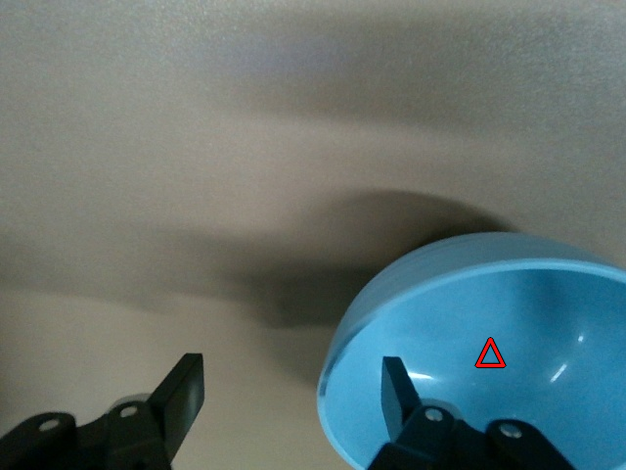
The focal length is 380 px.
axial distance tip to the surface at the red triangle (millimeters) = 29
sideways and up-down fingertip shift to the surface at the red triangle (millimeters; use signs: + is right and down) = 99, -2
